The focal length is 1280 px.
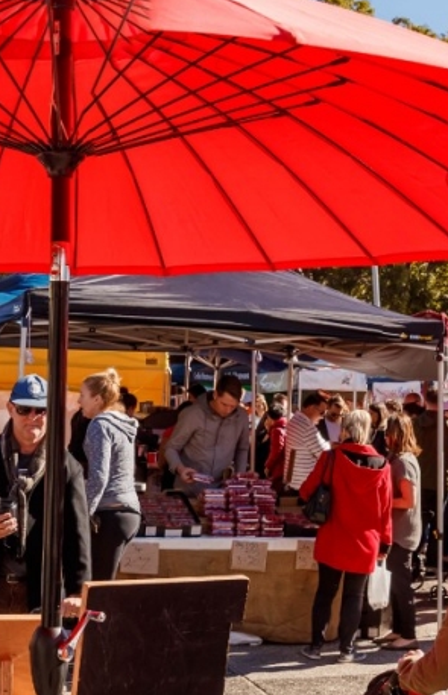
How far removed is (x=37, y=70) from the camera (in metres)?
3.04

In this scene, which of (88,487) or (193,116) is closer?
(193,116)

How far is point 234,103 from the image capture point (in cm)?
282

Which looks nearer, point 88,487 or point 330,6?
point 330,6

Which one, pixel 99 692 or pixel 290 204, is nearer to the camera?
pixel 290 204

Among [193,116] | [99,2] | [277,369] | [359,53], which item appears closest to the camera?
[359,53]

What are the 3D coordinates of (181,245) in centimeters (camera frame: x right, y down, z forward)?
(-12, -29, 367)

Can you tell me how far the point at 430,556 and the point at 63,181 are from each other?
39.9 ft

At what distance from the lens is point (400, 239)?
328 centimetres

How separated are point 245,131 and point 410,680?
6.21 ft

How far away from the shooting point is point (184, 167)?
3414 mm

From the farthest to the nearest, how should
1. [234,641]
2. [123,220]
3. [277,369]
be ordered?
1. [277,369]
2. [234,641]
3. [123,220]

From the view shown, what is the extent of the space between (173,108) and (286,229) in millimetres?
736

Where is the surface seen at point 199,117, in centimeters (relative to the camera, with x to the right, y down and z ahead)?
(-5, -51, 283)

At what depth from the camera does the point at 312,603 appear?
9.93m

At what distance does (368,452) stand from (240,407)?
2250 mm

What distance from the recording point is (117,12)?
2.20 m

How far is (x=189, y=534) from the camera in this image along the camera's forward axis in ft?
32.4

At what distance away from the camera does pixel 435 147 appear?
112 inches

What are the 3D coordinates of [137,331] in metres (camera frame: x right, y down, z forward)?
(-0.89, -0.16, 13.10)

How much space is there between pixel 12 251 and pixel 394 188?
1236 millimetres

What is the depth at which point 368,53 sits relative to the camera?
180 centimetres

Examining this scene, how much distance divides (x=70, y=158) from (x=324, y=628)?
24.0 feet
